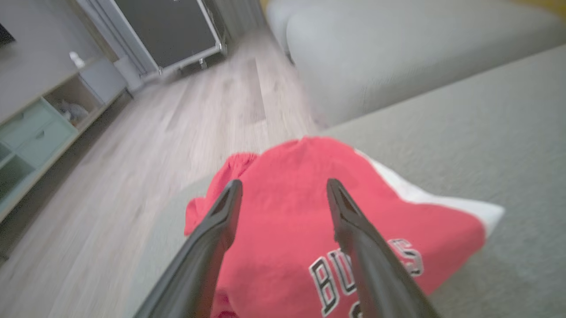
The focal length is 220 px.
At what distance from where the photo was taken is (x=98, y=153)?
5.242 ft

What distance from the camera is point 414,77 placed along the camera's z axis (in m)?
0.490

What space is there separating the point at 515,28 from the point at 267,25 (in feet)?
9.657

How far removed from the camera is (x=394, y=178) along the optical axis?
0.703 ft

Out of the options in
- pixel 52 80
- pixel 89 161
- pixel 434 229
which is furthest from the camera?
pixel 52 80

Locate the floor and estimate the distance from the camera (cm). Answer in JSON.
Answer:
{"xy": [146, 145], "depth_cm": 141.8}

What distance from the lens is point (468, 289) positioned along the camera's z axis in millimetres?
157

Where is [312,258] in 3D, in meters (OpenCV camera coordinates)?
(0.016, 0.048, 0.116)

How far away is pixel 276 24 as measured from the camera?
5.153ft

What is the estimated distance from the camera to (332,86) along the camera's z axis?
629 mm

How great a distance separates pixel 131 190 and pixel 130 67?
6.927ft

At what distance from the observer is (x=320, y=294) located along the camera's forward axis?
0.362 feet

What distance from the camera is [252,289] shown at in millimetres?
109

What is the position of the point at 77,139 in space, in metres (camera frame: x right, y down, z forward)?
(-1.999, -0.289, 2.020)

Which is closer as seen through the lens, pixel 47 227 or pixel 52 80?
pixel 47 227

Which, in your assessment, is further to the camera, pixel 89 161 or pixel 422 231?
pixel 89 161

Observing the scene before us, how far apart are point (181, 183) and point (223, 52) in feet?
6.226

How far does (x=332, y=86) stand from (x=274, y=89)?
846mm
